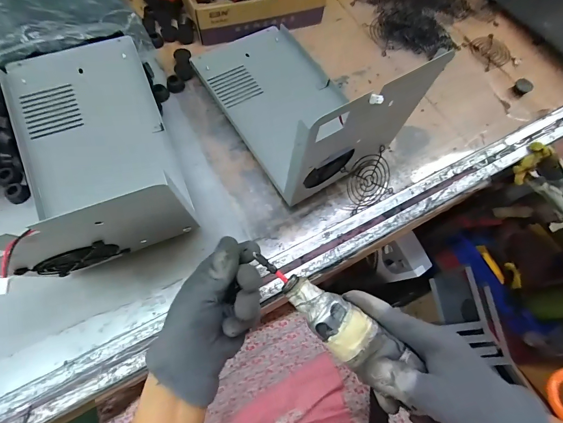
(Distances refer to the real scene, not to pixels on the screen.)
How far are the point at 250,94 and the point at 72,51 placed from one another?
22.5 centimetres

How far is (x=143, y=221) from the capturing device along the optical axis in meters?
0.32

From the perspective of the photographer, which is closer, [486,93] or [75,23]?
[75,23]

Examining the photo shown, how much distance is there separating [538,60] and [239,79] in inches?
18.68

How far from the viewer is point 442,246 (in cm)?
78.3

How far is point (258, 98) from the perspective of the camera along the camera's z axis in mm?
426

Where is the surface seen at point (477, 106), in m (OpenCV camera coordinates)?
(0.291, -0.156, 0.454)

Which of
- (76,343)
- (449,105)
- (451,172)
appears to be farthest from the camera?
(449,105)

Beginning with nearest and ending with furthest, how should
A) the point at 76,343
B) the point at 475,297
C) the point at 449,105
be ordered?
the point at 76,343
the point at 449,105
the point at 475,297

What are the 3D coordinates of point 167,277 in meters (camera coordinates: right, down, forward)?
(-0.130, 0.075, 0.346)

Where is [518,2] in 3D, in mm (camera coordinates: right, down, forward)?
(440, -388, 566)

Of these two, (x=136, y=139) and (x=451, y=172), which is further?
(x=451, y=172)

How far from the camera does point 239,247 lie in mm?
278

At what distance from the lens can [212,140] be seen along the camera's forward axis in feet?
1.34

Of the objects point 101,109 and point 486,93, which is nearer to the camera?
point 101,109

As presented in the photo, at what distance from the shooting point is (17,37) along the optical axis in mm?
364

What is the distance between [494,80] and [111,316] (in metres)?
0.62

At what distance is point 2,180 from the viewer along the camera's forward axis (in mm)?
366

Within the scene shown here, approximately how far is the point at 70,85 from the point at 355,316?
16.48 inches

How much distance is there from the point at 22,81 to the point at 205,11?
24.6 cm

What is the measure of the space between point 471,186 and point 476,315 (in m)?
0.40

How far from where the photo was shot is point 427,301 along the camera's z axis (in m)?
0.79

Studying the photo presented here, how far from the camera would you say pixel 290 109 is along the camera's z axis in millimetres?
419
